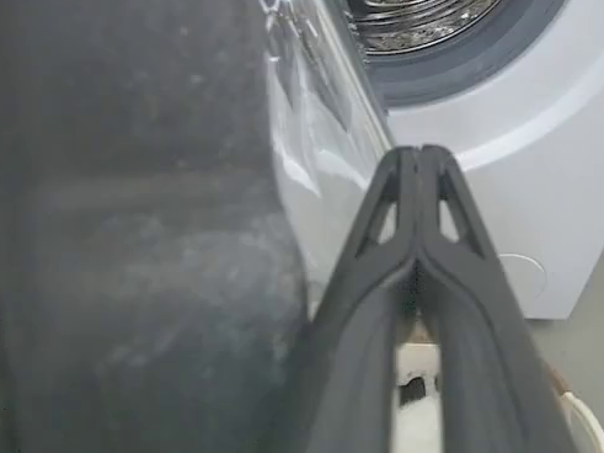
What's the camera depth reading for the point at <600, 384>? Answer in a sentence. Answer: That's 723 mm.
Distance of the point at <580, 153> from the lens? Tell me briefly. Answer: Roughly 570 mm from the viewpoint.
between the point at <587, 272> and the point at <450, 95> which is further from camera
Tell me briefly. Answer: The point at <587, 272>, by depth.
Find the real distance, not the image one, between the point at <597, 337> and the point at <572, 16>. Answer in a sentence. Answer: I'd say 467 mm.
